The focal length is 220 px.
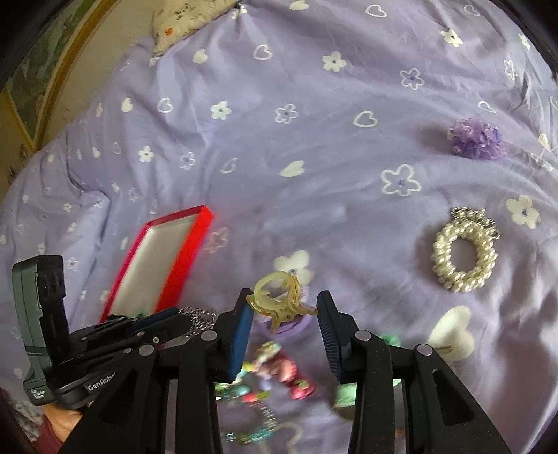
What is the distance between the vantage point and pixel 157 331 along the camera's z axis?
141 mm

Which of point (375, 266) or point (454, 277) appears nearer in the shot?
point (454, 277)

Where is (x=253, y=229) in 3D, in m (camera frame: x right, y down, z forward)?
(-0.037, -0.012, 0.260)

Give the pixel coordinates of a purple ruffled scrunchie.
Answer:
(476, 138)

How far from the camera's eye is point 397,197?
184 millimetres

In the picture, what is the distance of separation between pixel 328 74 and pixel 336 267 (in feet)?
1.142

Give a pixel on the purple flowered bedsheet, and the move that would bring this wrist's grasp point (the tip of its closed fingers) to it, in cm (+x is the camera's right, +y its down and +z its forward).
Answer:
(314, 139), offset (4.5, -19.0, 17.4)

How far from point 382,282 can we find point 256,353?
0.116 metres

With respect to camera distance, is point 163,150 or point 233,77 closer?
point 233,77

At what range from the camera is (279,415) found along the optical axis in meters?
0.118

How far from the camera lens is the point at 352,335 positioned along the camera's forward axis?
0.257ft

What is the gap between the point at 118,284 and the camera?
337 millimetres

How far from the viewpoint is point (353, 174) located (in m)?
0.228

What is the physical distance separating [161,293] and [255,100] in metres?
0.379

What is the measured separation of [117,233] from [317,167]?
61.6 centimetres

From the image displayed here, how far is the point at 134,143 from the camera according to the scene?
42.0cm

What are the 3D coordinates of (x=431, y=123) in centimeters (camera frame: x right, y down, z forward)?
(21.0, -16.4, 21.8)

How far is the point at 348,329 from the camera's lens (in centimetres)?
8.3

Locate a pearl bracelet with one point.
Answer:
(464, 258)

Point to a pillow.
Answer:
(184, 21)
